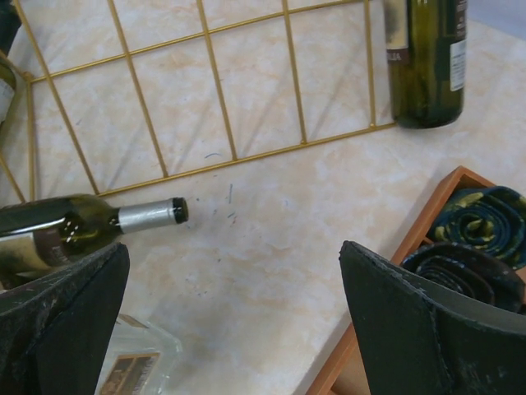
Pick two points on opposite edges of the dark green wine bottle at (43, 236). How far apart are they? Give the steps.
Actual size ≈ 7.0 cm
Edge pixels: (37, 200), (49, 268)
Size in the image = sqrt((49 - 37)^2 + (268 - 200)^2) = 69 px
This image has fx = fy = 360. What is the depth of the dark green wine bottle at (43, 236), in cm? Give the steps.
Depth = focal length * actual size / size in the image = 360 * 7.0 / 69 = 36.5 cm
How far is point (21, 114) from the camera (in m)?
0.475
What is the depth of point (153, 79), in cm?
47.7
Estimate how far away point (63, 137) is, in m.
0.461
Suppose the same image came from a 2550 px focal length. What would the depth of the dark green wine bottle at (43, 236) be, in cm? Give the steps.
Depth = focal length * actual size / size in the image = 2550 * 7.0 / 69 = 258.7 cm
